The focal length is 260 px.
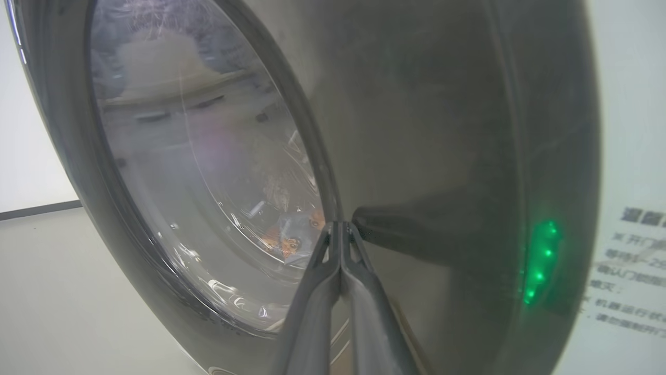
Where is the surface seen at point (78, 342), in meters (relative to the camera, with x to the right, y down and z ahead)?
(-0.636, 0.389, 0.599)

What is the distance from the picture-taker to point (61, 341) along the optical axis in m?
0.604

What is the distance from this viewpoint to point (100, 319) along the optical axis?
0.649 m

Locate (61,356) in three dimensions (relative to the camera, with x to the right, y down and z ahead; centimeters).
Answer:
(-65.0, 40.6, 56.6)

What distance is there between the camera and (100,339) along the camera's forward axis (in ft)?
1.988

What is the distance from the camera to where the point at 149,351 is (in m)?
0.567

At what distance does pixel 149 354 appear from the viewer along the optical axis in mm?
561

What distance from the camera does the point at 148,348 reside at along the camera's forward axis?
57.7cm

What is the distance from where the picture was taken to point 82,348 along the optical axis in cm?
58.5

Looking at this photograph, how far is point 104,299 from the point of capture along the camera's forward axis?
2.265 ft
